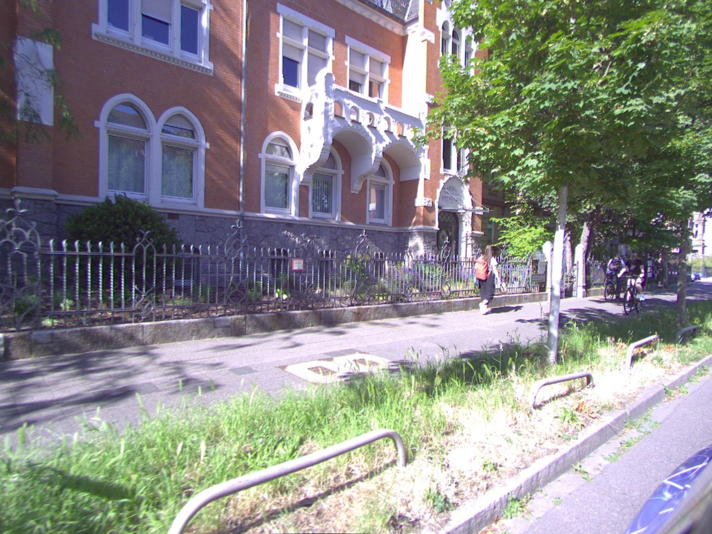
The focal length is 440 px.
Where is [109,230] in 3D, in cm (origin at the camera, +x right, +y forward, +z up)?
(-520, 898, 75)

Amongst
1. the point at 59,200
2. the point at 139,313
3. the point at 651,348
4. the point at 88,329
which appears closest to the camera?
the point at 88,329

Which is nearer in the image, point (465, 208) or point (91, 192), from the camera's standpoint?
point (91, 192)

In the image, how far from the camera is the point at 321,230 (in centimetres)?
1598

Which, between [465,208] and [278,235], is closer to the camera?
[278,235]

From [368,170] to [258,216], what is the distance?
4.75 m

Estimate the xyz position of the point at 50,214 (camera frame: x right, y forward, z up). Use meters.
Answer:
(-6.87, 9.47, 1.14)

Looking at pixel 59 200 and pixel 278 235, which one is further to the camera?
pixel 278 235

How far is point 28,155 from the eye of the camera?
9.18 metres

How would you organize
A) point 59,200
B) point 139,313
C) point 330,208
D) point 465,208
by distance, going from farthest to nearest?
point 465,208 > point 330,208 > point 59,200 > point 139,313

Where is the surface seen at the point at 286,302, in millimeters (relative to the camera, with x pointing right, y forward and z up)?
(-1407, 8806, -690)

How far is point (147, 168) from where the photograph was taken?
1173cm

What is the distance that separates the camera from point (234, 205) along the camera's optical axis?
44.2 ft

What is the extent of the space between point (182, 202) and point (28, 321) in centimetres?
728

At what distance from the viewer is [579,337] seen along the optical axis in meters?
8.13

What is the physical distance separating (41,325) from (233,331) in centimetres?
263

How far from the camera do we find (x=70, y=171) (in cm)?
1029

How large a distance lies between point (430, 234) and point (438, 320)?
9266 mm

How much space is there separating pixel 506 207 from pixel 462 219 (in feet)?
18.7

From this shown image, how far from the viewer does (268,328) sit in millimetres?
7444

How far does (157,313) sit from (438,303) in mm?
6520

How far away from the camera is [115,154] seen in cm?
1149

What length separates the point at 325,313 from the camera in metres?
8.34
